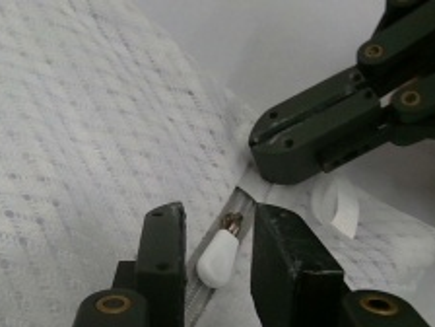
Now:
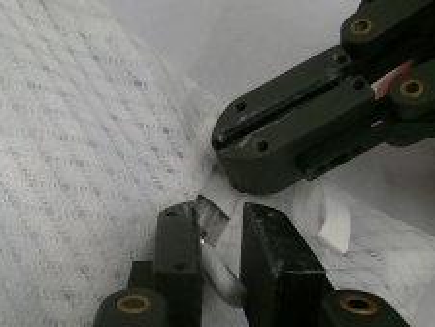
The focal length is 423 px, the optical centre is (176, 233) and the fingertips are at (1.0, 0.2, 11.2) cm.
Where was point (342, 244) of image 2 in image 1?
[351, 231]
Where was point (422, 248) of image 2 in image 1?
[423, 236]
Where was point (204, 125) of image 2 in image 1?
[241, 130]
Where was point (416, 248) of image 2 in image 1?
[418, 235]
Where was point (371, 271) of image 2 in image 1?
[380, 251]
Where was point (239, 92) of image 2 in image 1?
[271, 103]
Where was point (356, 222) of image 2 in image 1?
[365, 213]
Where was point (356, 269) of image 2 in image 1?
[367, 249]
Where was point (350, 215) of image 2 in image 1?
[359, 207]
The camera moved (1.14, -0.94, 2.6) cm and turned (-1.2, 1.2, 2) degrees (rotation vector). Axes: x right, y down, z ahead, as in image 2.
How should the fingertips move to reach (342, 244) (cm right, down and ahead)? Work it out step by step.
In image 1: (351, 231)
Lens distortion: small
With the camera's turn undone = (351, 231) rotated by (1.2, -1.2, -2) degrees = (340, 216)
Shift in y = 216 - 244 = -28 px
Pixels from centre = 216 - 233 = -17 px
Depth = (focal length × move down - pixels from centre × move ahead) / shift = (423 × (-0.94) - (-17) × 2.6) / (-28) = (-397.62 - (-44.2)) / (-28) = -353.42 / (-28) = 12.6 cm
Right of the camera = (x - centre x) × depth / focal length = (342 - 176) × 12.6 / 423 = 4.9 cm
Down from the camera = (y - centre y) × depth / focal length = (244 - 233) × 12.6 / 423 = 0.3 cm
From the fingertips = (right, down, depth) - fingertips = (4.9, 0.3, 12.6) - (1.0, 0.2, 11.2) = (3.9, 0.1, 1.4) cm
Is that point where the fingertips would close? maybe
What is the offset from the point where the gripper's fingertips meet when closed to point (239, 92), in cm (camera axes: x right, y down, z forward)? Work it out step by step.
In image 1: (271, 103)
Lens distortion: small
With the camera's turn undone = (271, 103) rotated by (1.2, -1.2, -2) degrees = (258, 91)
Shift in x = 258 - 239 = 19 px
Pixels from centre = 258 - 176 = 82 px
Depth = (focal length × move right - pixels from centre × move ahead) / shift = (423 × 1.14 - 82 × 2.6) / 19 = (482.22 - 213.2) / 19 = 269.02 / 19 = 14.2 cm
Right of the camera = (x - centre x) × depth / focal length = (239 - 176) × 14.2 / 423 = 2.1 cm
Down from the camera = (y - centre y) × depth / focal length = (92 - 233) × 14.2 / 423 = -4.7 cm
From the fingertips = (right, down, depth) - fingertips = (2.1, -4.7, 14.2) - (1.0, 0.2, 11.2) = (1.1, -4.9, 3.0) cm
Is that point where the fingertips would close? no
